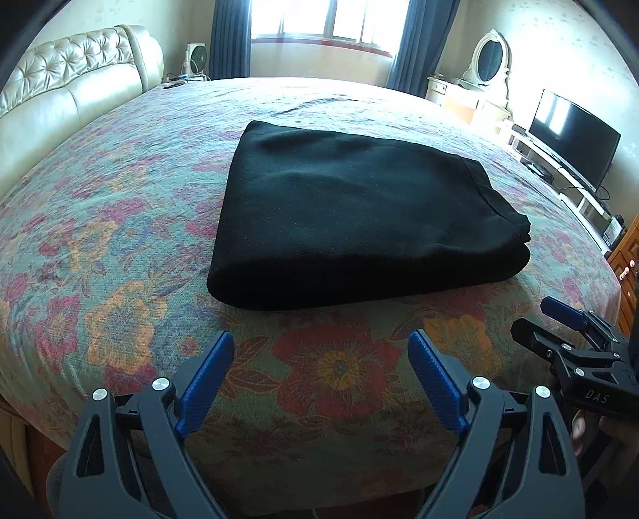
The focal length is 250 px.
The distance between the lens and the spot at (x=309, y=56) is 2.234 metres.
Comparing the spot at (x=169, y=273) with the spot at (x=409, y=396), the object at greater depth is the spot at (x=169, y=273).
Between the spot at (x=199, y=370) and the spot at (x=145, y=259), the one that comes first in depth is the spot at (x=199, y=370).
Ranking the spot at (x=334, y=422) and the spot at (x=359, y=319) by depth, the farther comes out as the spot at (x=359, y=319).
